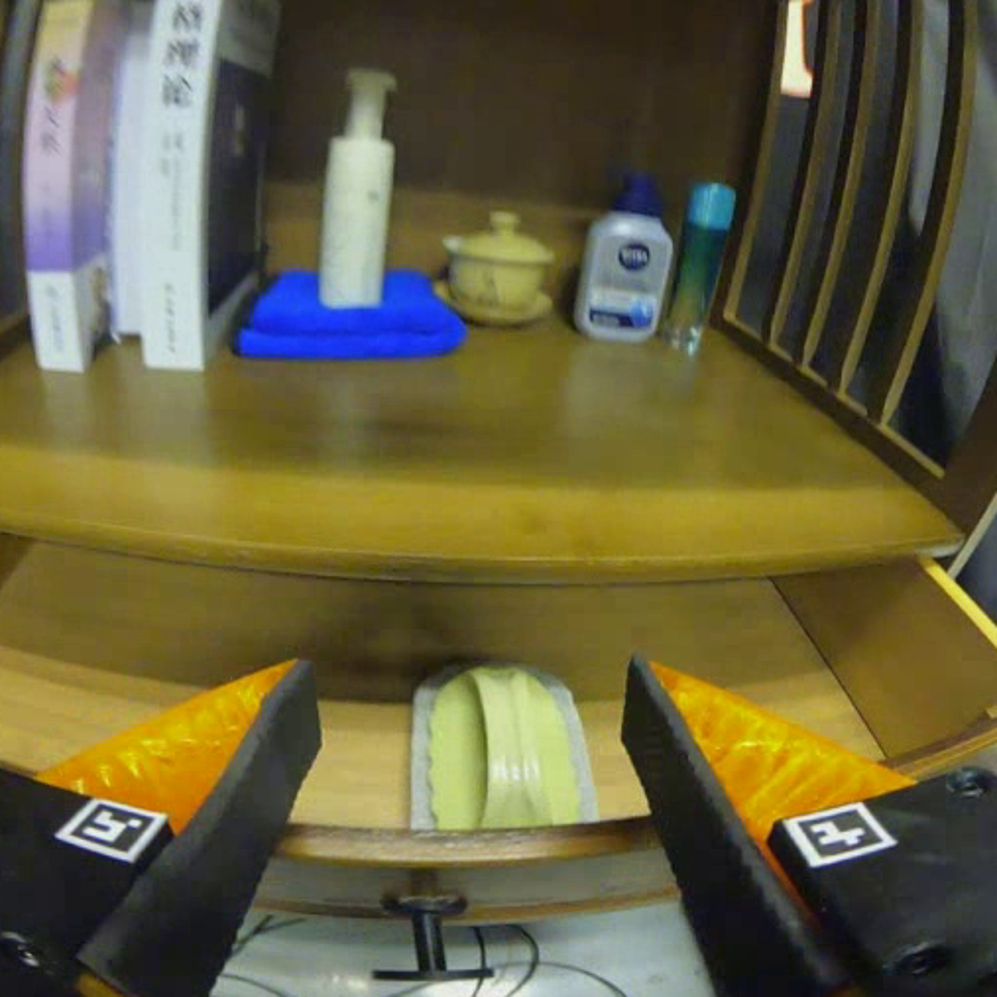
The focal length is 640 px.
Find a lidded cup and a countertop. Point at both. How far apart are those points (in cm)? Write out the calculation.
Lidded cup: at (498, 268), depth ≈ 42.1 cm
Countertop: at (435, 461), depth ≈ 27.0 cm
Gap in the image plane ≈ 13.9 cm
Depth gap = 42.1 - 27.0 = 15.1 cm
Distance = √(gap in the image plane² + depth gap²) = √(13.9² + 15.1²) = 20.5 cm
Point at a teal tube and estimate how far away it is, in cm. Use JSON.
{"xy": [701, 256], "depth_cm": 43.8}
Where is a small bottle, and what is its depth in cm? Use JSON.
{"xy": [622, 266], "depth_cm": 43.0}
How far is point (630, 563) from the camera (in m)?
0.220
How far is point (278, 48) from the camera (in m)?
0.401
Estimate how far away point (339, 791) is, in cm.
22.6
